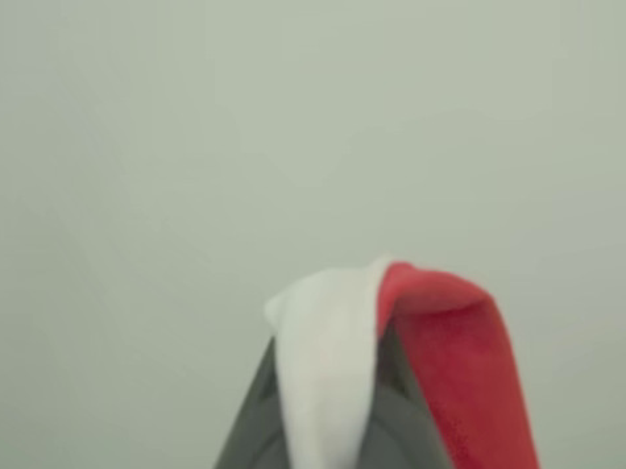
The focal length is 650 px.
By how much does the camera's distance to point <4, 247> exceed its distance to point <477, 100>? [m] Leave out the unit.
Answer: 0.130
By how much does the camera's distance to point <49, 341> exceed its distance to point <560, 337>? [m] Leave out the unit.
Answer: 0.118
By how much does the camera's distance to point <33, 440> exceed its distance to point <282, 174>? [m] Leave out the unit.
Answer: 0.130
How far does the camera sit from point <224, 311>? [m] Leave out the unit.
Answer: 0.627
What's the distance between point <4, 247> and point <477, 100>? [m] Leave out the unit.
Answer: 0.482
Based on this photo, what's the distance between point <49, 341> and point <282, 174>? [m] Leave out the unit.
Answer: 0.316
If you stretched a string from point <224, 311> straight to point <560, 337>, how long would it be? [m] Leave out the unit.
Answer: 0.304
